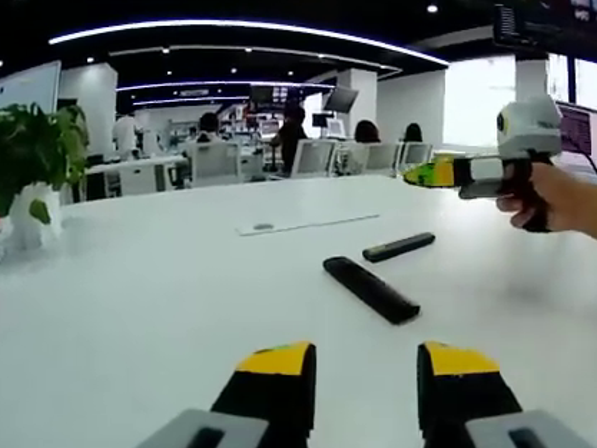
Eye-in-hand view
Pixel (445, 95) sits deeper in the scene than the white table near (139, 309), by four hundred thirty-four centimetres.
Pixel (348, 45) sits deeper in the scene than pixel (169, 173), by one hundred twenty-seven centimetres.
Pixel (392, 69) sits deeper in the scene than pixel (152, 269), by four hundred eighty-three centimetres.
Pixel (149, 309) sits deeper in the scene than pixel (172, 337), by four centimetres.
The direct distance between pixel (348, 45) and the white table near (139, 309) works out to five hundred seventy-six centimetres.
